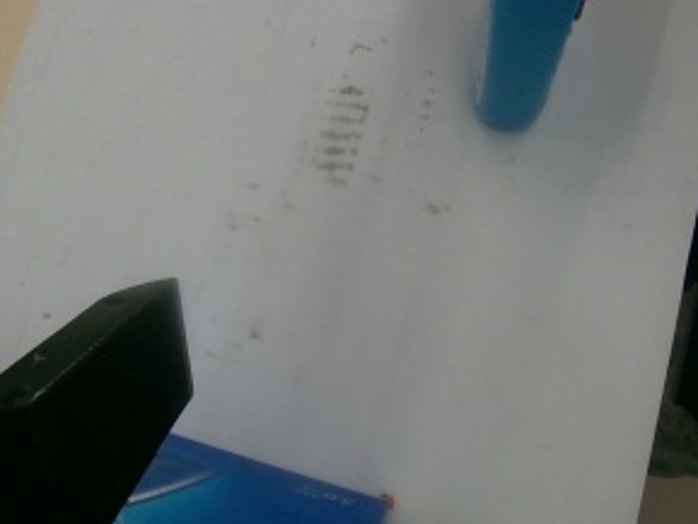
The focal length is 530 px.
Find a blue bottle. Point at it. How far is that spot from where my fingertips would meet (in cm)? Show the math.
Where the fingertips would meet: at (421, 317), depth ≈ 11.4 cm
Blue bottle: at (513, 83), depth ≈ 29.4 cm
Forward = object depth - fingertip depth = 29.4 - 11.4 = 18.0 cm
Right of the fingertips ≈ 6.7 cm
Down from the fingertips ≈ -12.0 cm
Total distance = sqrt(forward^2 + right^2 + down^2) = sqrt(18.0^2 + 6.7^2 + (-12.0)^2) = 22.6 cm
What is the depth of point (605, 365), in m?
0.323
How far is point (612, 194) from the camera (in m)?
0.337
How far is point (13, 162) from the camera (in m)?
0.392
